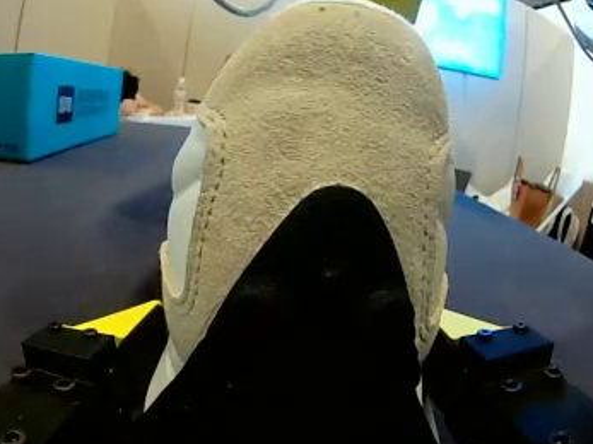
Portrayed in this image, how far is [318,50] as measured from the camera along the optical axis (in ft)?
0.241

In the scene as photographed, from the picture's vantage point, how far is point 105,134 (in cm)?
61.8

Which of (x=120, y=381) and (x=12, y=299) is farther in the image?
(x=12, y=299)

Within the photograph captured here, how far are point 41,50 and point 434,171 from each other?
274.9cm

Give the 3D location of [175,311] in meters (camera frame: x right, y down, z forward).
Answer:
(-0.029, 0.023, 0.084)

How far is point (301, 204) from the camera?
0.246 feet

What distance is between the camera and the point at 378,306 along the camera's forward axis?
0.071 m

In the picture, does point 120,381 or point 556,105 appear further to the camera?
point 556,105

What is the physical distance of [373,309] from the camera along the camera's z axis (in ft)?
0.232

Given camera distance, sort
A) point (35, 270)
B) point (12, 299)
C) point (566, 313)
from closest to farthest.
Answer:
1. point (12, 299)
2. point (35, 270)
3. point (566, 313)

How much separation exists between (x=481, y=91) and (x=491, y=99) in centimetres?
10.4

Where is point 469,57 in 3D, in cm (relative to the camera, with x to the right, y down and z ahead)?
(94.6, -86.0, 164.6)

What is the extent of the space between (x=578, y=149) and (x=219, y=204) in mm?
3230

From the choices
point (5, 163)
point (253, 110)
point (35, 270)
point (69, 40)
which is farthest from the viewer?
point (69, 40)

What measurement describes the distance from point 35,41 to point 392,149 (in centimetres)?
273.0

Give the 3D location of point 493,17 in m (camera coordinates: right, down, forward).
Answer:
(1.107, -1.084, 1.547)

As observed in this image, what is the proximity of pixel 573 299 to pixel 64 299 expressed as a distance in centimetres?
32.8

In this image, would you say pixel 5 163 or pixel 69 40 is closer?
pixel 5 163

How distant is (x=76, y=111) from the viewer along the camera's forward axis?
47.7 cm

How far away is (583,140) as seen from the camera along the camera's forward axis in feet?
7.228

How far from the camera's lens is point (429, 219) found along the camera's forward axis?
81 millimetres

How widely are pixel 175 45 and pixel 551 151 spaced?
2975 mm

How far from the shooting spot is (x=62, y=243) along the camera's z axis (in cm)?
20.5
